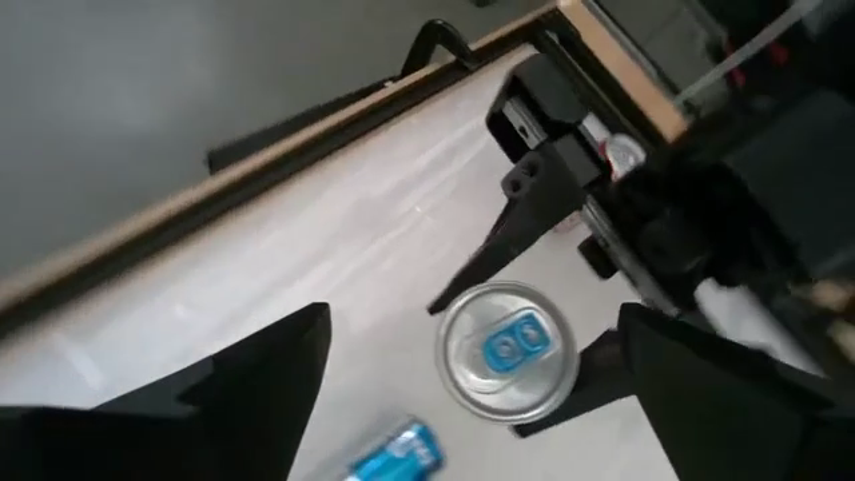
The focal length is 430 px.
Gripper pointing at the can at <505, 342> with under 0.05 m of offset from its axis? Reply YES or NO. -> YES
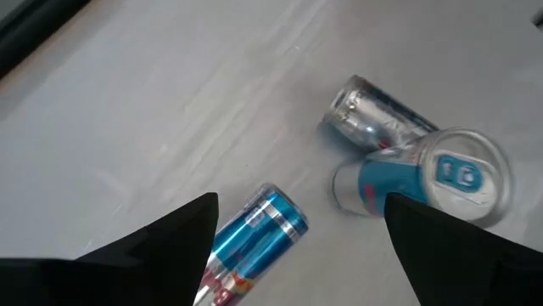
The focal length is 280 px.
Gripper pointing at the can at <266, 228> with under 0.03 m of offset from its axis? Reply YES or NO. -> NO
